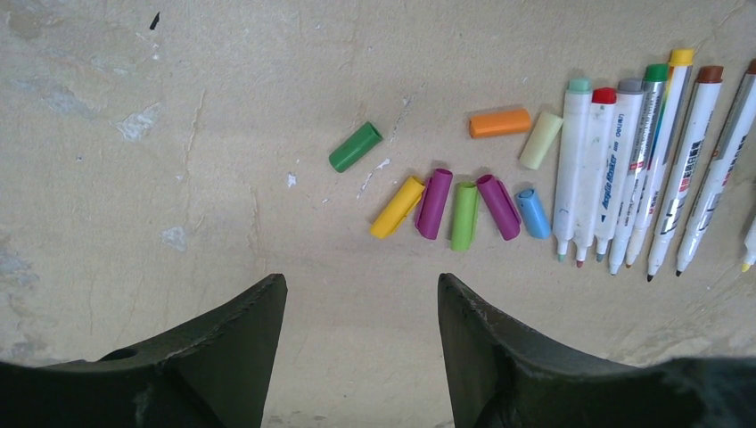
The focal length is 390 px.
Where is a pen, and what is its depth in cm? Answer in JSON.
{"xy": [710, 73], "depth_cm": 19.6}
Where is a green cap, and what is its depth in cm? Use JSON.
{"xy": [365, 137], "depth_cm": 20.5}
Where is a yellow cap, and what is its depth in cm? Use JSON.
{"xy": [681, 58], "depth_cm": 19.0}
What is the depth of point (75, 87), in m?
0.197
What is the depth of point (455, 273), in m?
0.254
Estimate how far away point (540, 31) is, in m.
0.191
